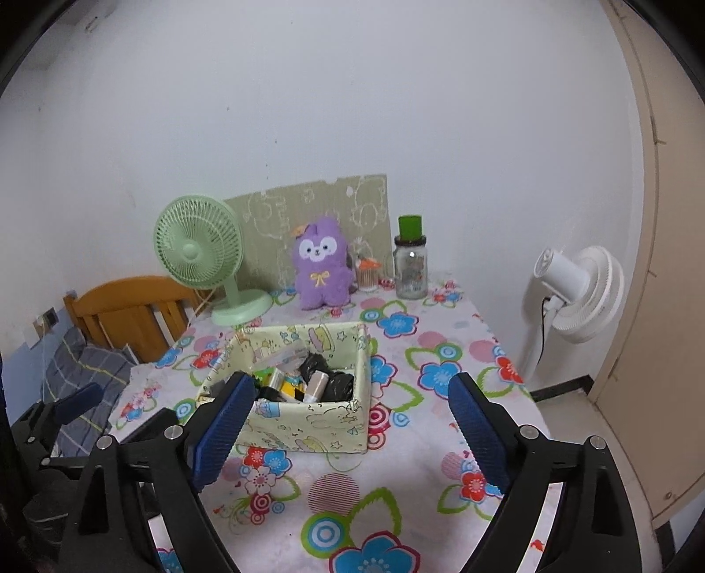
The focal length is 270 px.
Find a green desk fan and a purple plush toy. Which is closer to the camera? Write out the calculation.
Green desk fan: pixel (197, 231), depth ≈ 46.5 cm
Purple plush toy: pixel (324, 277), depth ≈ 61.0 cm
Depths: 46.5 < 61.0
Closer: green desk fan
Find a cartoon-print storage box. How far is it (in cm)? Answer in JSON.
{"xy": [326, 426], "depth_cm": 26.2}
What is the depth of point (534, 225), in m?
0.652
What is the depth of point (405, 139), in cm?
57.5
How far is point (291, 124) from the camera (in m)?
0.561
